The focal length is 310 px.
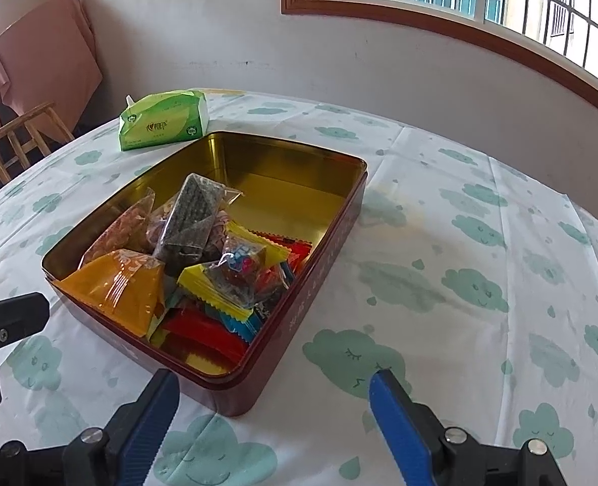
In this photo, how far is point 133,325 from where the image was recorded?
0.472 feet

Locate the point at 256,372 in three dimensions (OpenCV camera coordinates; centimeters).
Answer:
(-2.0, 6.2, 13.9)

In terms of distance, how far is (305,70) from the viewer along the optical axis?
1.18m

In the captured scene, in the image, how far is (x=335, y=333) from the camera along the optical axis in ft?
0.65

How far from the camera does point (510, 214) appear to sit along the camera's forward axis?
0.34 metres

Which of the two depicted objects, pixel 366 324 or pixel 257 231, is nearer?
pixel 366 324

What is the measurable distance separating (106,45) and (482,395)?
2.52 meters

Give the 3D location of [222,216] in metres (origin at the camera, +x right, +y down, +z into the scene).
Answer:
(-0.052, -0.019, 0.207)

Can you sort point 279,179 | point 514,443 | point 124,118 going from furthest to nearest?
point 124,118 > point 279,179 > point 514,443

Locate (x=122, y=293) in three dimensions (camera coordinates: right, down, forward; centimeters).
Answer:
(-9.7, 2.6, 15.0)

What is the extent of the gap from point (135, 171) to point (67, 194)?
0.10 metres

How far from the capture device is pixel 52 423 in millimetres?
125

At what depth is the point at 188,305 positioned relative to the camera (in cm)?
17.7

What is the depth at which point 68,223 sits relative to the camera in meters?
0.28

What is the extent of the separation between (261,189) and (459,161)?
0.33m

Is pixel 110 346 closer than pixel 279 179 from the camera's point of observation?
Yes

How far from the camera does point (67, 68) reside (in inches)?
56.71

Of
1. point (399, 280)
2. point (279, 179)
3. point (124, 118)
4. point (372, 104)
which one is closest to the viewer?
point (399, 280)

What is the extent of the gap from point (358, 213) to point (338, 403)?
0.18 m

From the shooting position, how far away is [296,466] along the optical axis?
0.13 meters

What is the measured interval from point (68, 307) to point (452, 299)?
300 mm

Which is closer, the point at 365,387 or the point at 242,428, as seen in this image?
the point at 242,428

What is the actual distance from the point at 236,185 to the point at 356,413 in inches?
10.21
